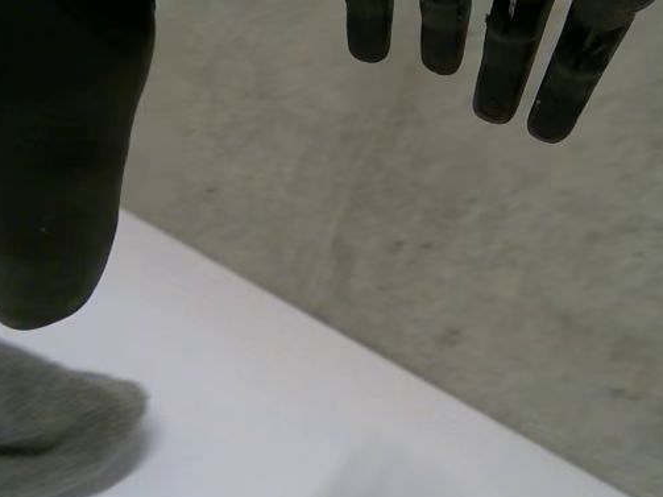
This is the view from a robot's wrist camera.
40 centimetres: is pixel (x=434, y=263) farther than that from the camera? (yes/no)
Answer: Yes
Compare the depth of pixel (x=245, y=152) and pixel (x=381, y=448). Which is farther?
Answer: Pixel (x=245, y=152) is the more distant one.
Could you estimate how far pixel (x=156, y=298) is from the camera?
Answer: That's 65.7 centimetres.
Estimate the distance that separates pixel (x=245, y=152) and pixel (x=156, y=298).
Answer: I'd say 25.2 centimetres.
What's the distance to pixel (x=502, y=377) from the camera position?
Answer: Close to 64.8 centimetres.
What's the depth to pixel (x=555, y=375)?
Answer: About 62.1 centimetres from the camera.
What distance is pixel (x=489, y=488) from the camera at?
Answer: 54.9 centimetres, roughly.
